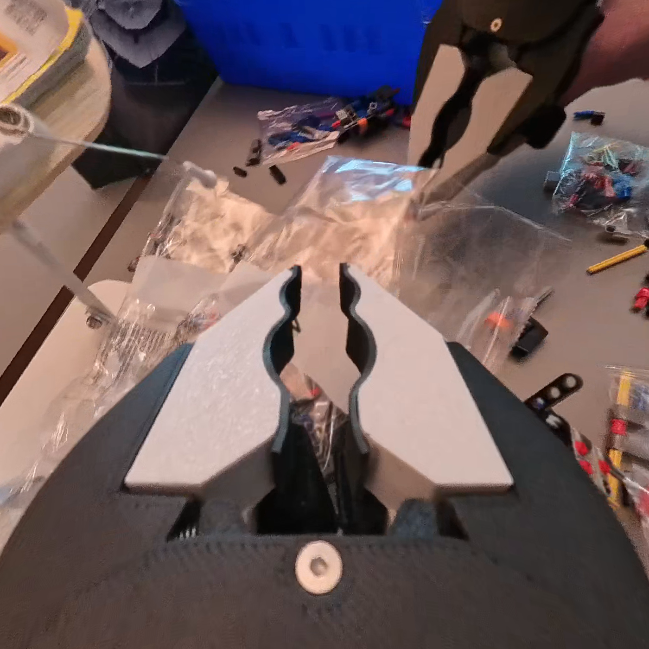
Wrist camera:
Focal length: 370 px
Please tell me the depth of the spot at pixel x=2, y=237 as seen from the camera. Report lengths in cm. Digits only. 40.8
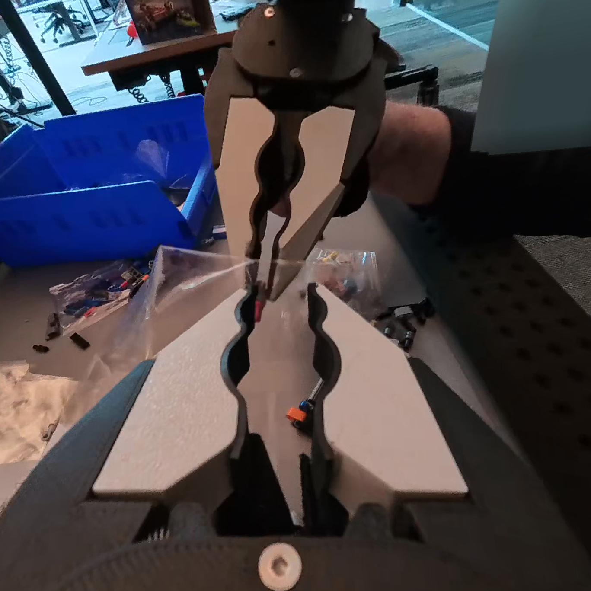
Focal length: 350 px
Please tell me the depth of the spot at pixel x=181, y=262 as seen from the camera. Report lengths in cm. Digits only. 20.3
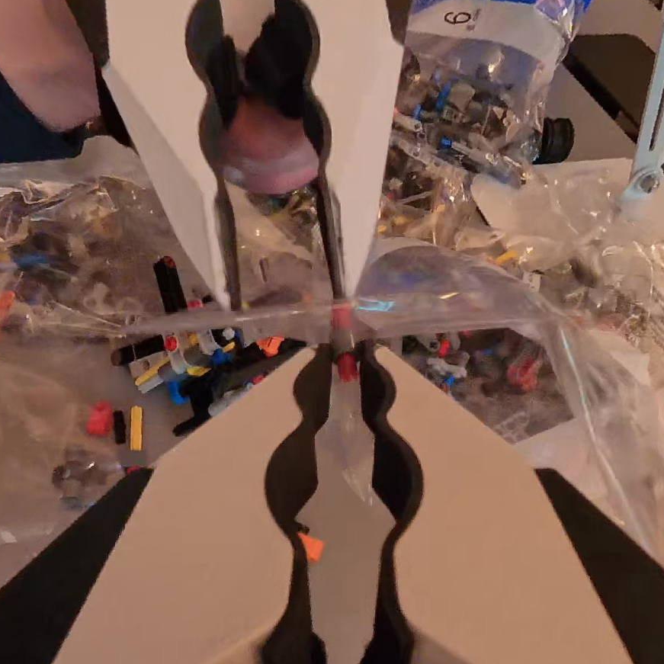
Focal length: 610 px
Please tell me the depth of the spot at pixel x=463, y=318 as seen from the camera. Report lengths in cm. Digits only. 19.1
